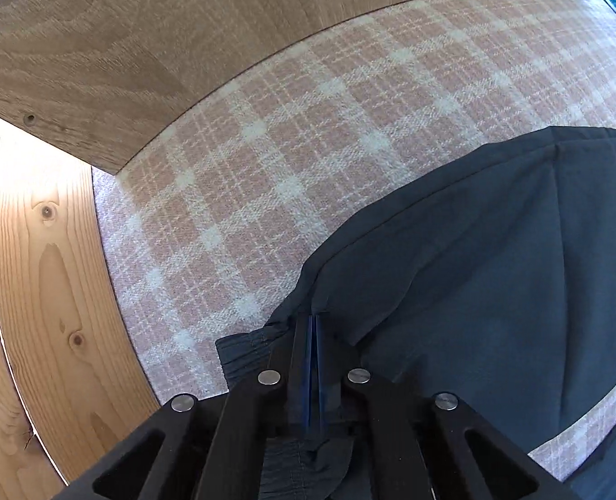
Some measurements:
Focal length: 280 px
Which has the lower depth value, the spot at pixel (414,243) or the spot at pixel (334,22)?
The spot at pixel (414,243).
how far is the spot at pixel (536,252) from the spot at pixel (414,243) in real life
7.5cm.
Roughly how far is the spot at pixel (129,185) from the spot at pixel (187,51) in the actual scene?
10.2cm.
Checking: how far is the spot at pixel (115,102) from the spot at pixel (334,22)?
16.3cm.
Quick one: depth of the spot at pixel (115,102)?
12.4cm.
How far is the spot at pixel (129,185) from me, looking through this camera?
17.0cm.
